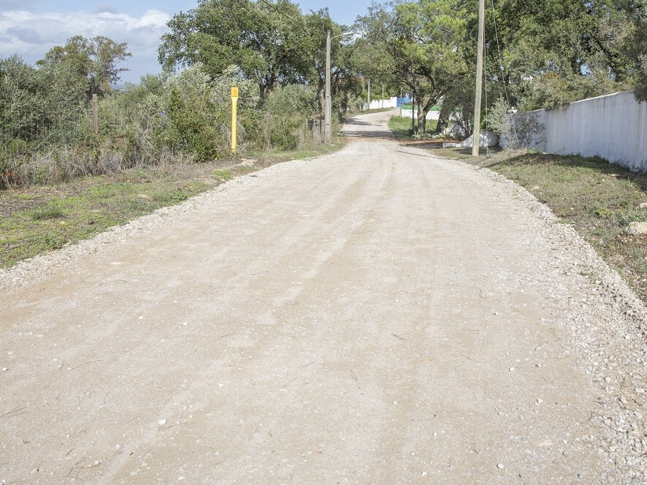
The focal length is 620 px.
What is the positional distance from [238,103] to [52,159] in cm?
1135

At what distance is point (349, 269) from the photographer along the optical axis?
23.8 ft

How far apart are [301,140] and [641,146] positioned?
615 inches

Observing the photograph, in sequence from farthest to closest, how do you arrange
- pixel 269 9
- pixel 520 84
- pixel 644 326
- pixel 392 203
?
1. pixel 269 9
2. pixel 520 84
3. pixel 392 203
4. pixel 644 326

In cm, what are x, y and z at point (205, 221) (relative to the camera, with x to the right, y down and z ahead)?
(-193, -35, 1017)

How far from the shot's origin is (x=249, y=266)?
736 cm

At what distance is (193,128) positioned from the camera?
59.7 ft

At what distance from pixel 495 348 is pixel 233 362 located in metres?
2.12

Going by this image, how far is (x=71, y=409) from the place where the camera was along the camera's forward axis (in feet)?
13.3

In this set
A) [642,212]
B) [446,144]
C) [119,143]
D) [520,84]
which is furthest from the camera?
[446,144]

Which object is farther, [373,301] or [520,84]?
[520,84]

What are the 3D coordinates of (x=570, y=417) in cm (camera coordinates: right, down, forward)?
(159, 113, 402)

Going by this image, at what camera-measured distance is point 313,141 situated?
101ft

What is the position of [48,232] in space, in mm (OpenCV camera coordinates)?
(-3931, -147, 8803)

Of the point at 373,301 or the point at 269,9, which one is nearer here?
the point at 373,301

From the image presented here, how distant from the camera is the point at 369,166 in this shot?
67.2 ft

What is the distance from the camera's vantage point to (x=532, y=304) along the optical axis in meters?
6.16

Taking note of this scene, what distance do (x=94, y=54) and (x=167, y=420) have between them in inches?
2252

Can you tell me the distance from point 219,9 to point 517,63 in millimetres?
25779

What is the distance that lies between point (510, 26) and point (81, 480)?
36.6 meters

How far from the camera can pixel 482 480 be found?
3.39m

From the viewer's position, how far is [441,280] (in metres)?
6.88

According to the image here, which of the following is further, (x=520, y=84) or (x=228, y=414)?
(x=520, y=84)
